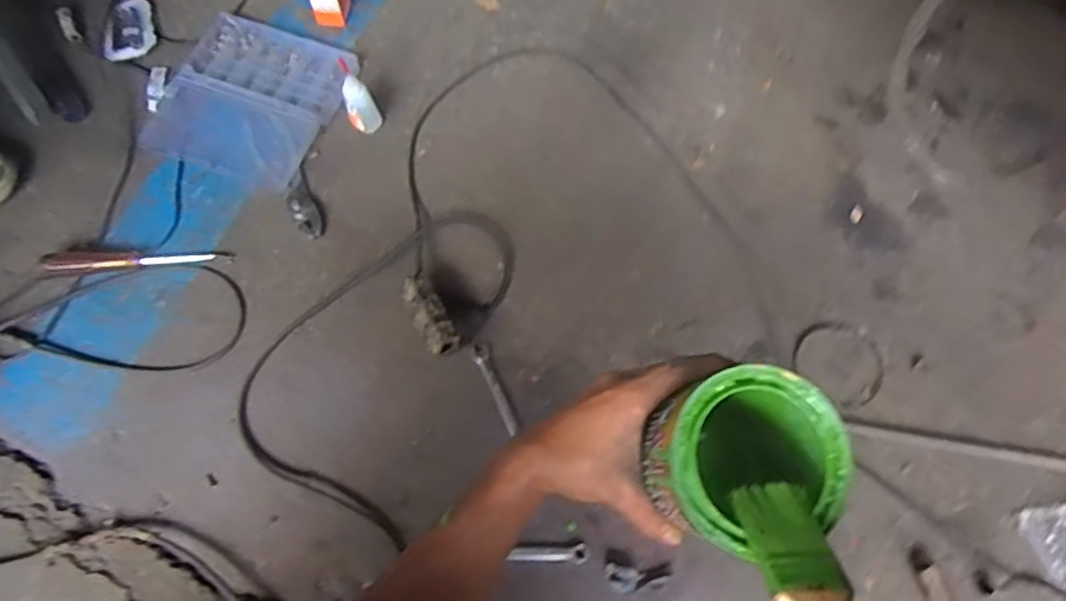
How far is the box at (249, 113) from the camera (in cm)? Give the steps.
Edges: (176, 71), (328, 123)
Real size parallel to the image plane ≈ 20.5 cm
Size in the image = √((328 − 176)² + (123 − 71)²) = 161 px
Focal length ≈ 680 px
Depth = focal length × real size ÷ size in the image = 680 × 20.5 ÷ 161 = 86.6 cm
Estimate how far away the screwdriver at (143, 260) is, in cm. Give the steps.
Edges: (39, 260), (232, 258)
Real size parallel to the image plane ≈ 22.6 cm
Size in the image = √((232 − 39)² + (260 − 258)²) = 193 px
Depth = focal length × real size ÷ size in the image = 680 × 22.6 ÷ 193 = 79.6 cm
